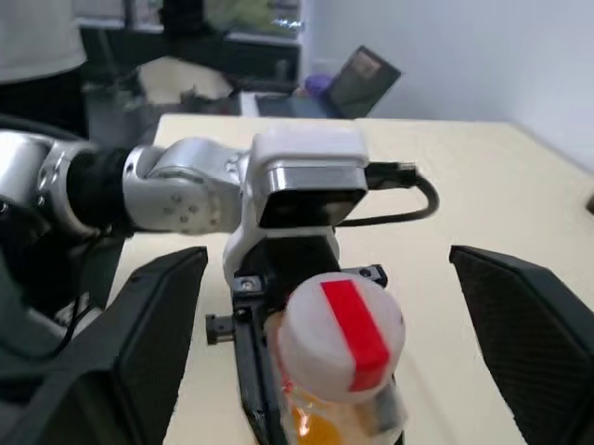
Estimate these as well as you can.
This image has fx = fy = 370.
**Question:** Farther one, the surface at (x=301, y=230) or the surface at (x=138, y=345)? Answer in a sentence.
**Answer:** As for the surface at (x=301, y=230) and the surface at (x=138, y=345), the farther away is the surface at (x=301, y=230).

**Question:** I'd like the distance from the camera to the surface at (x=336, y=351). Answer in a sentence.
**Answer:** The camera is separated from the surface at (x=336, y=351) by 3.8 inches.

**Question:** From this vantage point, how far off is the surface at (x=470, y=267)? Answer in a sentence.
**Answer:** The z-distance from the camera to the surface at (x=470, y=267) is 3.7 inches.

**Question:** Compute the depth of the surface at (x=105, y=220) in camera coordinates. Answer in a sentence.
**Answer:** The scene depth at the surface at (x=105, y=220) is 9.7 inches.

